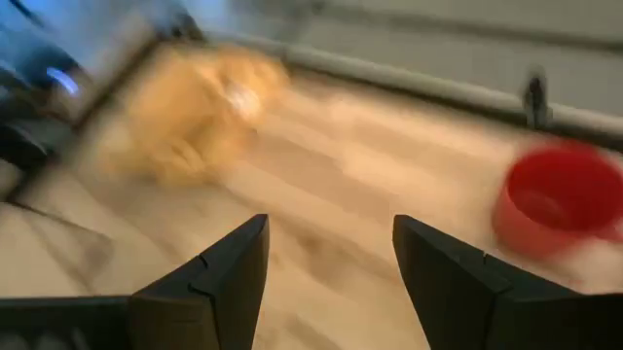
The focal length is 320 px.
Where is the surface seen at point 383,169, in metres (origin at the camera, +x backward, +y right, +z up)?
(-0.394, 0.090, 0.005)

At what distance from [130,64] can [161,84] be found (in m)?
0.255

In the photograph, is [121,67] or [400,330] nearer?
[400,330]

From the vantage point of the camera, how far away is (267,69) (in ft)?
1.715

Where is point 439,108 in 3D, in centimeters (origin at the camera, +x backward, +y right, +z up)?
(-41.0, 16.7, 8.5)

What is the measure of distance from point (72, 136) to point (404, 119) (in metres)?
0.586

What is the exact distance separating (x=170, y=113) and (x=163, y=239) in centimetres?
18.4

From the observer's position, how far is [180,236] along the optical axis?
427 millimetres

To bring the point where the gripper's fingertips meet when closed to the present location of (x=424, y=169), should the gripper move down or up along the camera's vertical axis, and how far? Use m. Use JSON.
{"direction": "up", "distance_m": 0.024}

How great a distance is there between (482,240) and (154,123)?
45.0 cm

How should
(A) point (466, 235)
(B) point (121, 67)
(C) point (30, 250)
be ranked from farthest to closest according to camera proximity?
(B) point (121, 67)
(C) point (30, 250)
(A) point (466, 235)

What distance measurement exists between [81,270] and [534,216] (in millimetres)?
577

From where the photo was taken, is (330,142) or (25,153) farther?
(25,153)

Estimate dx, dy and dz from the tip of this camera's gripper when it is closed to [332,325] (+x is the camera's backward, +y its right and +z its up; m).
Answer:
(-0.222, 0.012, -0.140)

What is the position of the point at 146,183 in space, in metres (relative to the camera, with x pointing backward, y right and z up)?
(-0.482, -0.250, -0.014)

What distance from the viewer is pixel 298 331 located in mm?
338

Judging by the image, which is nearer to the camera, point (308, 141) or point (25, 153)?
point (308, 141)

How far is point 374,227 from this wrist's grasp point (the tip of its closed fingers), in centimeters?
26.7

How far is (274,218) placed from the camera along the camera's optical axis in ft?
1.322

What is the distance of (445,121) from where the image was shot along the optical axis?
401mm

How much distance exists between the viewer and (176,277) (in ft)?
0.206

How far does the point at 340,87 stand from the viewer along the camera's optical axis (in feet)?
1.534

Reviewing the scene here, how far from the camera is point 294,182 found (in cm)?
41.9

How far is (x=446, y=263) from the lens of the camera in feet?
0.248

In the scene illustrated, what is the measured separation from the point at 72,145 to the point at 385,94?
21.80 inches

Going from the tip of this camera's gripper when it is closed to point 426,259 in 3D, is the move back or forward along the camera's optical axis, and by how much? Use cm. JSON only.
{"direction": "back", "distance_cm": 2.5}

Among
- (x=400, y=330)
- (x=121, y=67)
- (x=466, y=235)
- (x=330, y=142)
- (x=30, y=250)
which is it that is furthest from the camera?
(x=121, y=67)
